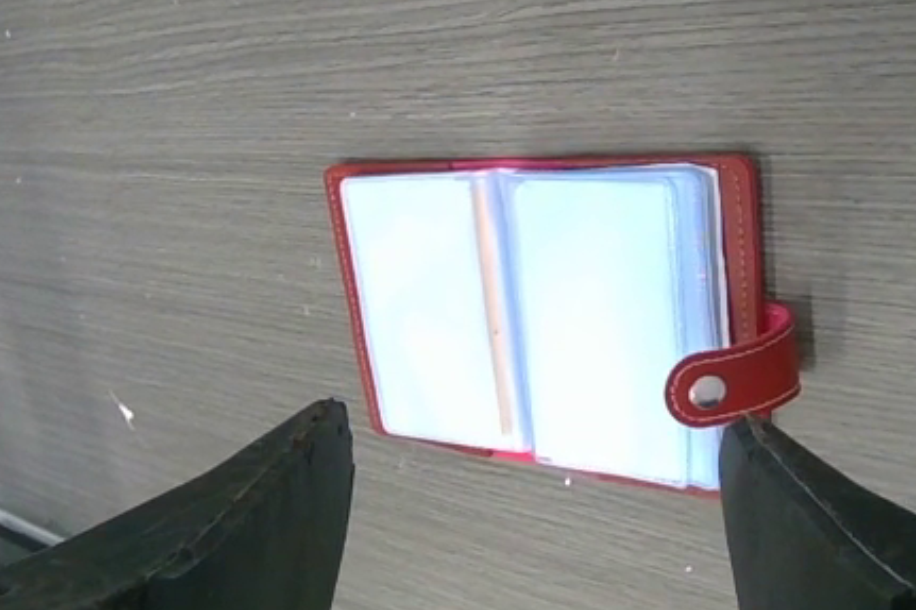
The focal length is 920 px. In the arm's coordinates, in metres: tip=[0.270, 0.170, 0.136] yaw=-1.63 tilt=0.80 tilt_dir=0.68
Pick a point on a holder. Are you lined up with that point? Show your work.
Holder: pixel (540, 317)
Spot straight below the gripper: (805, 262)
Gap right in the picture ~ -0.078 m
Gap up in the picture ~ -0.028 m
Picture right, in the arm's axes = (cos(yaw), sin(yaw)) = (cos(-1.63), sin(-1.63)) = (-0.059, -0.998)
Picture up, in the arm's axes = (-sin(yaw), cos(yaw)) = (0.998, -0.059)
Move = gap right * picture right + gap up * picture up = -0.078 * (-0.059, -0.998) + (-0.028) * (0.998, -0.059) = (-0.023, 0.079) m
Target = tip + move = (0.270, 0.170) + (-0.023, 0.079) = (0.247, 0.249) m
Length of the move = sqrt((-0.023)**2 + 0.079**2) = 0.082 m
Lined up (within 0.02 m)? 0.082 >= 0.02, so no
